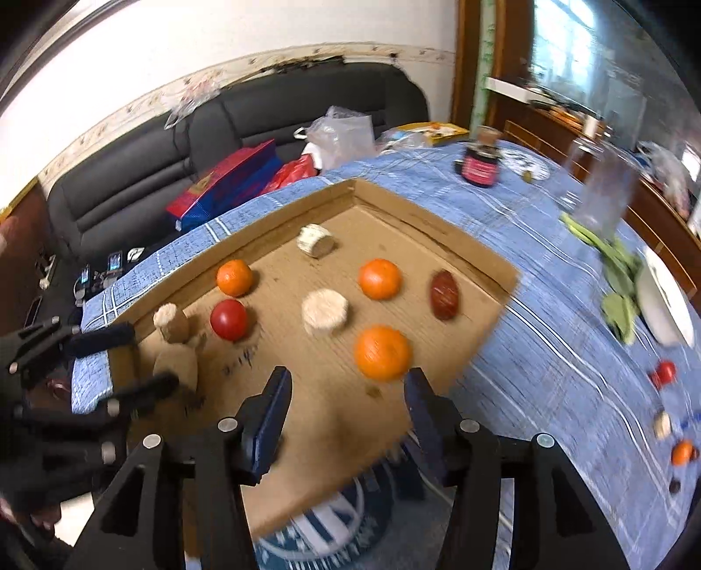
The distance from the camera to the spot at (391, 107) minus the distance to the spot at (214, 385) comes out to 77.2 centimetres.
From where the picture was taken, the spot at (568, 297) is about 20.7 centimetres away.
The spot at (178, 374) and the spot at (150, 173) differ in depth, and the closer of them is the spot at (178, 374).
